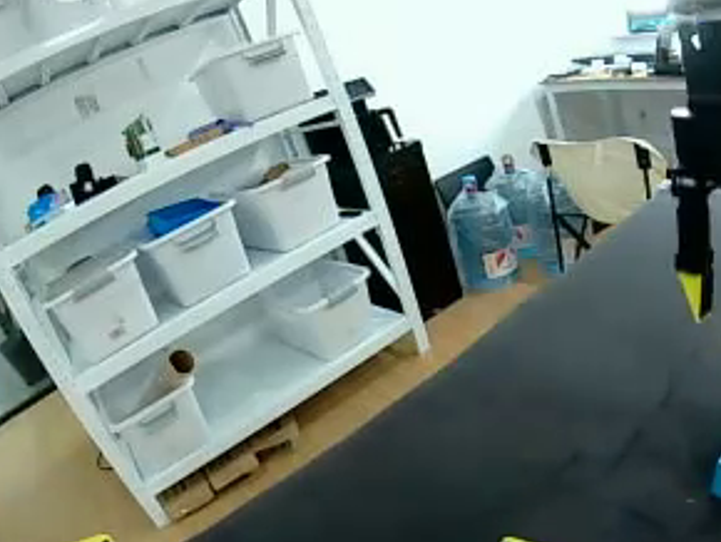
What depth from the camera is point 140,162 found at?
1.428 m

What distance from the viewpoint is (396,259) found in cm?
177.9

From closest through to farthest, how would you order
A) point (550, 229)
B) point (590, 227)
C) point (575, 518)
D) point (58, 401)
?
point (575, 518)
point (590, 227)
point (550, 229)
point (58, 401)

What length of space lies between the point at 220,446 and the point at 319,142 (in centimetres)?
117.4

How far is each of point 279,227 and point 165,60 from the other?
0.780 meters

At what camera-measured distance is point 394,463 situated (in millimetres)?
409

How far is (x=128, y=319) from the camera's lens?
1319 mm

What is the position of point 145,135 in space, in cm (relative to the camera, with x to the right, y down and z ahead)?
(-59.9, -40.6, 138.0)

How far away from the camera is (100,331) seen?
4.198 feet

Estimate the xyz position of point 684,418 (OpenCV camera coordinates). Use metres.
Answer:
(0.260, 0.104, 0.345)

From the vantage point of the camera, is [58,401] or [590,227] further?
[58,401]

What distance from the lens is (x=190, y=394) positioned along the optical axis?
1431mm

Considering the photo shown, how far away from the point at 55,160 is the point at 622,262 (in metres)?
1.656

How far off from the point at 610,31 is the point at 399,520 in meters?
3.027

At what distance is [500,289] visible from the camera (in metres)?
2.110

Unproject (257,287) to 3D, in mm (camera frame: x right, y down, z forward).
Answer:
(-300, 45, 1508)

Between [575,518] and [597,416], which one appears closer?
[575,518]

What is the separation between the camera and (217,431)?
1.510 m

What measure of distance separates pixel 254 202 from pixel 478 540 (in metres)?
1.332

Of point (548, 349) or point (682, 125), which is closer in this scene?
point (682, 125)

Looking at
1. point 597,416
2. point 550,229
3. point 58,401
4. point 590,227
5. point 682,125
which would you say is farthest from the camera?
point 58,401

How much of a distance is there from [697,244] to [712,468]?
15.6 centimetres

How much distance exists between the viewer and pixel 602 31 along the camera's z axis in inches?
102.10
